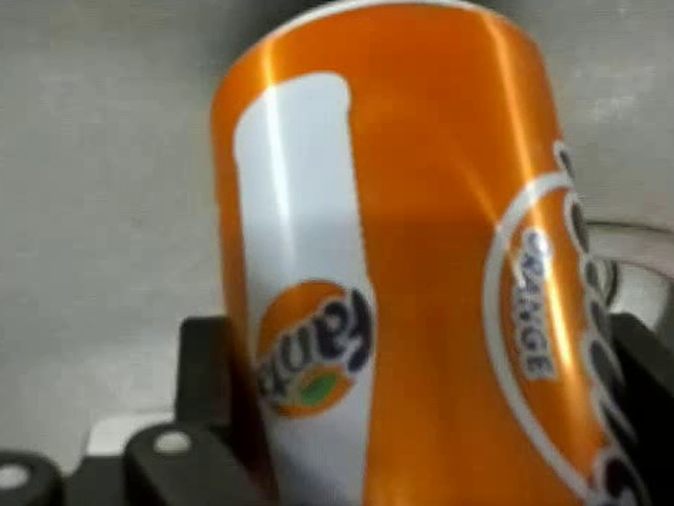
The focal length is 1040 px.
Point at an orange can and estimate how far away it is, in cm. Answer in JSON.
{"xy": [423, 186], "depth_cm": 14.2}
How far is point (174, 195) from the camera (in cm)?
20.4
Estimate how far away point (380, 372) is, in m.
0.14
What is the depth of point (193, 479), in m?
0.12
